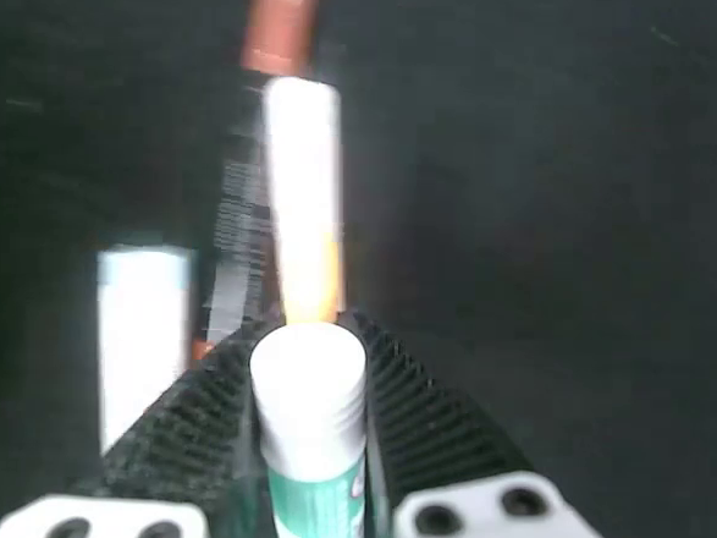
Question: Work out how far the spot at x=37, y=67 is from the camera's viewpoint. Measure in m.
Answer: Roughly 0.151 m from the viewpoint.

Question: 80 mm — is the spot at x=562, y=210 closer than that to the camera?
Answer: No.

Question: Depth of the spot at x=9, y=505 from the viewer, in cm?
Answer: 17.1 cm from the camera.

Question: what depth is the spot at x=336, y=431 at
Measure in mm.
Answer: It's roughly 106 mm from the lens.

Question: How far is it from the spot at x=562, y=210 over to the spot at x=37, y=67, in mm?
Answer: 158 mm

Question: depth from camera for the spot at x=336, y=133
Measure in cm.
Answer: Approximately 16.2 cm.

